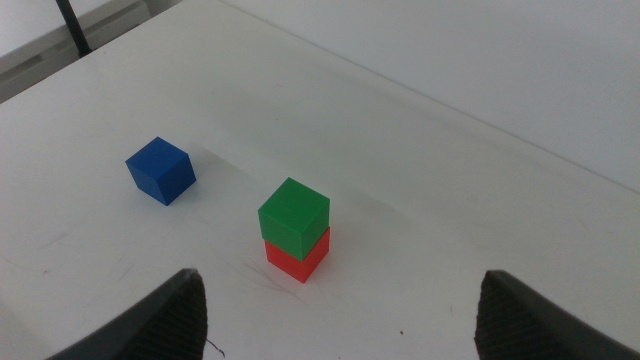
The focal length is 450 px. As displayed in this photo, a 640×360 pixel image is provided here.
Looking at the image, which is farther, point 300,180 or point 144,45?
point 144,45

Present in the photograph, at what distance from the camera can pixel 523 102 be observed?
599 millimetres

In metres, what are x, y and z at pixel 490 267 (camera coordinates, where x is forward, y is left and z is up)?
(0.506, -0.198, -0.095)

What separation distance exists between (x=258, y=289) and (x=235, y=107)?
0.292m

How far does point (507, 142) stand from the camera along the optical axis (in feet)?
2.074

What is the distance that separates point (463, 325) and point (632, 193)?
1.021 feet

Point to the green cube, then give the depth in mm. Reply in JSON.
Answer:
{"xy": [294, 212], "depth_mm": 424}

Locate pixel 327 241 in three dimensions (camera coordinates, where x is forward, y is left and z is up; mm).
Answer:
(488, -15, -64)

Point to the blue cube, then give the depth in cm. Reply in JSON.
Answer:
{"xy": [160, 170], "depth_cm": 51.0}

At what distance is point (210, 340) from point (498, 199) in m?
0.379

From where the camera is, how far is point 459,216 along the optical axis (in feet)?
1.800

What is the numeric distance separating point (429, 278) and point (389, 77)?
1.135ft

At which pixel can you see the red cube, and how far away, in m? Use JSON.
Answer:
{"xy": [301, 268], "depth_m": 0.464}

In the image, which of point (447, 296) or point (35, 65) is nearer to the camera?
point (447, 296)

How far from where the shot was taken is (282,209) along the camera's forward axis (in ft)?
1.396

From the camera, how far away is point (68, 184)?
56.3cm

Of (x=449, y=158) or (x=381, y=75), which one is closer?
(x=449, y=158)

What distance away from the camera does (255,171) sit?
0.584m

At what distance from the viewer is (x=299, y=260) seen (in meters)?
0.451

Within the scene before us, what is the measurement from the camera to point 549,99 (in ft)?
1.889
